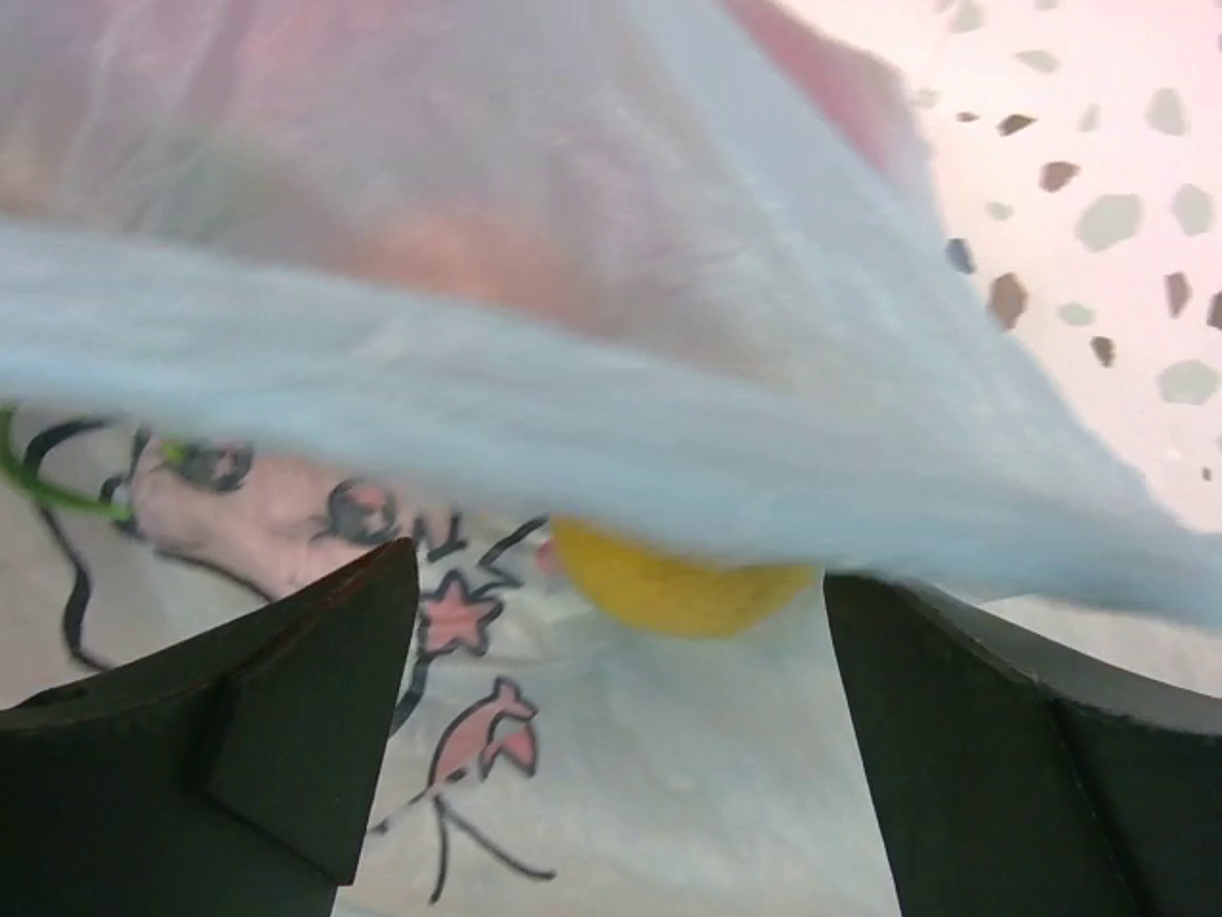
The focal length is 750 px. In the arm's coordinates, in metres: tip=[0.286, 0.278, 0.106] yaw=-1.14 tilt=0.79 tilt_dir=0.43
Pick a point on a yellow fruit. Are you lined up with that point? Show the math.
Yellow fruit: pixel (678, 583)
Spot straight below the gripper: (620, 544)
Error right in the image ≈ 0.013 m
Error up in the image ≈ -0.008 m
Image right, in the arm's axes = (cos(yaw), sin(yaw)) = (cos(-1.14), sin(-1.14)) = (0.418, -0.909)
Image up, in the arm's axes = (-sin(yaw), cos(yaw)) = (0.909, 0.418)
Move = error right * image right + error up * image up = 0.013 * (0.418, -0.909) + (-0.008) * (0.909, 0.418) = (-0.002, -0.015) m
Goal = tip + move = (0.286, 0.278) + (-0.002, -0.015) = (0.284, 0.263) m
Length of the move = sqrt((-0.002)^2 + (-0.015)^2) = 0.015 m
Lined up (within 0.02 m)? 0.015 < 0.02, so yes
